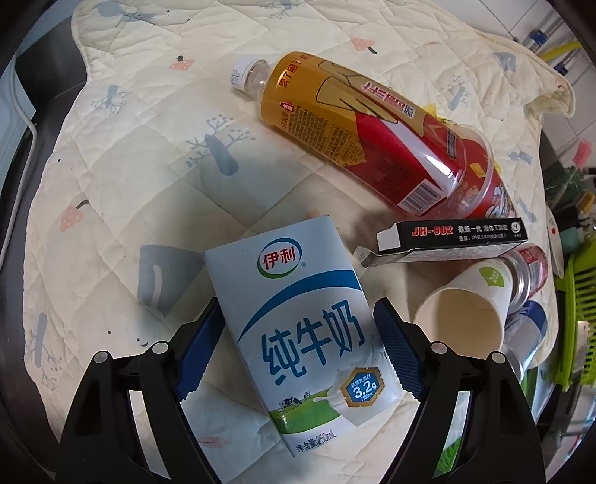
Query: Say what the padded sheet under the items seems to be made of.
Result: Quilted fabric
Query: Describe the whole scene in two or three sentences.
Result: A blue and white milk carton sits between two black gripper fingers on a cream quilted cloth printed with small pictures. Beyond it lie a plastic bottle with an orange and red label, a narrow black box, a paper cup on its side and some cans. White tiles and a bright green basket are visible toward the right side.
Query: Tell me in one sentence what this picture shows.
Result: A gripper is positioned around a milk carton on a quilted cloth, with a bottle, a narrow box, a cup and cans lying nearby.
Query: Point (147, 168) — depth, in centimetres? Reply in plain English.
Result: The depth at point (147, 168) is 13.2 cm.
